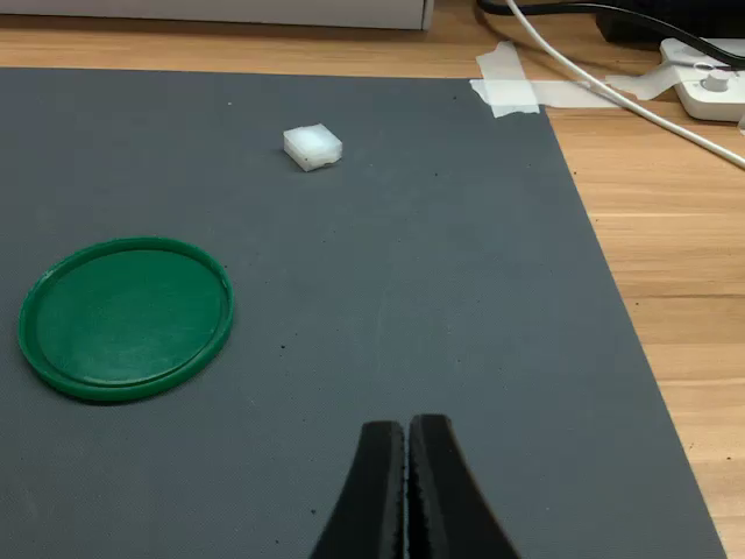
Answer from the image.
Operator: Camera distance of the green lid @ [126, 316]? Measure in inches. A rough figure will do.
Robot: Estimated at 12 inches.
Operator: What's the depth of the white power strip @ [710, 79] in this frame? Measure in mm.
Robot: Approximately 434 millimeters.
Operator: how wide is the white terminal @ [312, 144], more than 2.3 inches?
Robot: no
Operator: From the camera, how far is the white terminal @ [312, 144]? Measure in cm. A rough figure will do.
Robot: About 37 centimeters.
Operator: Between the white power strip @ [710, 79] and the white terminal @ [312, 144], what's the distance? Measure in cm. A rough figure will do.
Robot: Around 25 centimeters.
